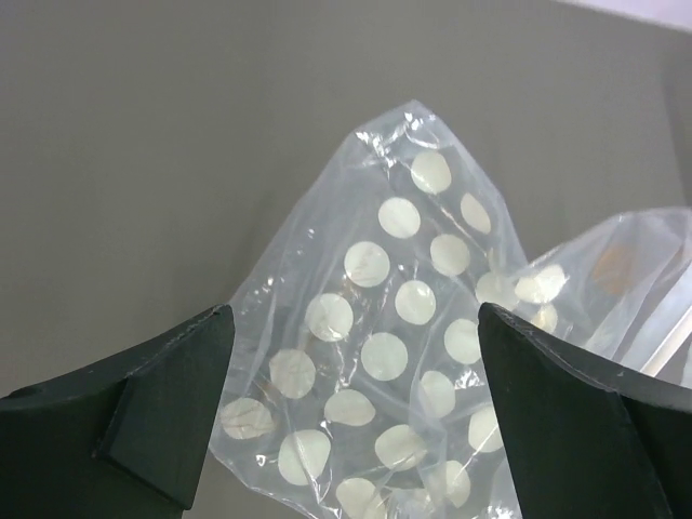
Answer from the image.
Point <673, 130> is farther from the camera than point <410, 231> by 85 mm.
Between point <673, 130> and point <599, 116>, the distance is 77 mm.
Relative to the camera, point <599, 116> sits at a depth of 368 mm.
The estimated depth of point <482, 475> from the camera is 257 mm.
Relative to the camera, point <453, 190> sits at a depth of 314 mm.
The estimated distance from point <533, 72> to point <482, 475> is 326 mm.
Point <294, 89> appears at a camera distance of 313 mm.
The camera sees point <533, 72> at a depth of 368 mm.
